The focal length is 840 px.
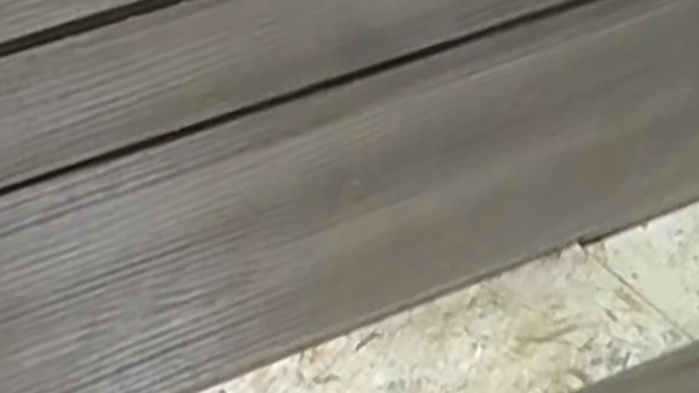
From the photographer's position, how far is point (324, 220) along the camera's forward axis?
1.408 feet

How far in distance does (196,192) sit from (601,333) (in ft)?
0.705

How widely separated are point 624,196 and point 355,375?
0.163 m

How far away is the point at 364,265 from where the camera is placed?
42.9 cm

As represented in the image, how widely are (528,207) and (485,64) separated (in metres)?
0.078

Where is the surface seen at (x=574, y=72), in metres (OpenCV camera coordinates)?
(0.119, -0.065, 0.433)

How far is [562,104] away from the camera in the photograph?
1.407 feet

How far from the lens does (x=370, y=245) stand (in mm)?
430

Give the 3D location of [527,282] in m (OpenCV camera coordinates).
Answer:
(0.092, 0.044, 0.426)

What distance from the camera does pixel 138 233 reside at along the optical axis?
16.96 inches

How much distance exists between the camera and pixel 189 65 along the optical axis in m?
0.424

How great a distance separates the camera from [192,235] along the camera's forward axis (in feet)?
1.407

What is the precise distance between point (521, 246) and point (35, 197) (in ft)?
0.811

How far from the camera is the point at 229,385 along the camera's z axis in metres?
0.424

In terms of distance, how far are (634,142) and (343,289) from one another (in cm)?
16.8

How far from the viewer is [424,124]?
1.416 ft

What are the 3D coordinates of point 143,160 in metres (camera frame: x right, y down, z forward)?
(-0.104, -0.019, 0.433)

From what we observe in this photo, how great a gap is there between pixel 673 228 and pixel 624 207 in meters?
0.043
